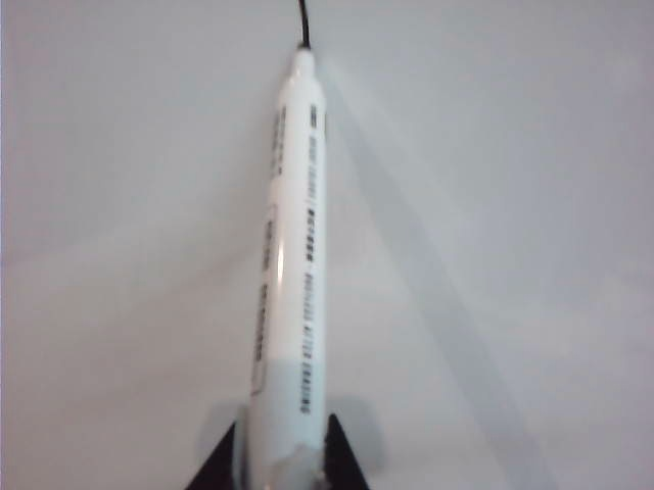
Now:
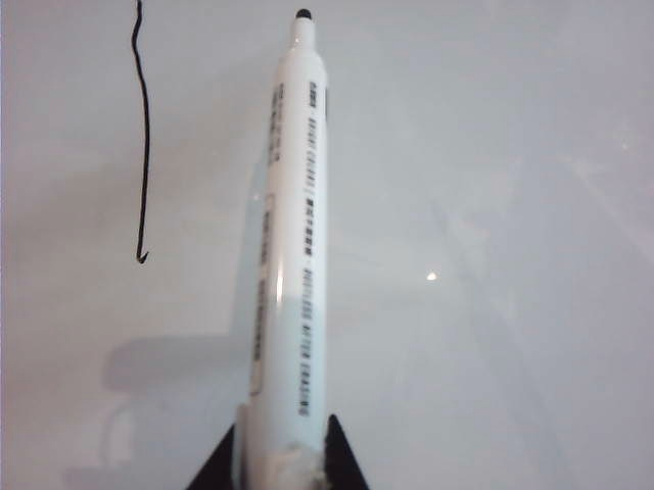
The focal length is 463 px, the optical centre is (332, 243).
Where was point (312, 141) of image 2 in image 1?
moved
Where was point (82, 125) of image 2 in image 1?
[198, 70]
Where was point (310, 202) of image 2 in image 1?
moved
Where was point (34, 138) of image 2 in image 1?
[142, 94]
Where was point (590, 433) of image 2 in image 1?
out of view
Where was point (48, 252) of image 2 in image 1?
[150, 247]
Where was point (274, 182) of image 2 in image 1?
moved
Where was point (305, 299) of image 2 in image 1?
moved
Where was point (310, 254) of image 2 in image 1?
moved
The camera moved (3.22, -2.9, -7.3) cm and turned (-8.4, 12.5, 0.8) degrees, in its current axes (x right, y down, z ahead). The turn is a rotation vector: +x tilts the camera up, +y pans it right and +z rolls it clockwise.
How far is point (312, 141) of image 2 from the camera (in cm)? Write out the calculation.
Match in image 1: it moved, so can't triangulate
Depth: about 11.4 cm
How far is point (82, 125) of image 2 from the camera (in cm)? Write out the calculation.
Match in image 1: (198, 70)
Lens distortion: small
Corrected for the turn = (198, 70) rotated by (8.4, -12.5, -0.8) degrees = (60, -32)
Parallax in y = -32 - 125 = -157 px
Pixels from centre = -32 - 243 = -275 px
Depth = (focal length * move down - pixels from centre * move ahead) / parallax = (463 * (-2.9) - (-275) * (-7.3)) / (-157) = (-1342.7 - 2007.5) / (-157) = -3350.2 / (-157) = 21.3 cm
